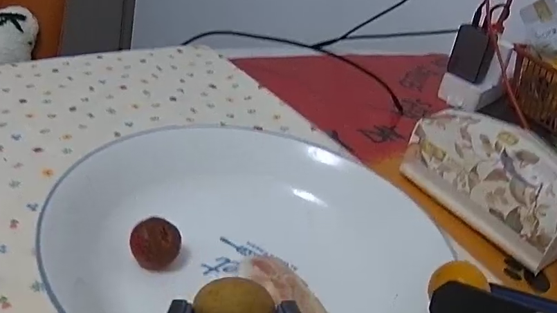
**Question:** Suppose someone exchanges the positions of the dark red fruit at pixel (154,241) and the peeled pink-orange segment; where would the peeled pink-orange segment sit relative to the dark red fruit at pixel (154,241) in the photo, right or left?
**Answer:** left

**Question:** If a cloth is pulled across the picture starting from the right edge, which gets covered first: the peeled pink-orange segment or the dark red fruit at pixel (154,241)?
**Answer:** the peeled pink-orange segment

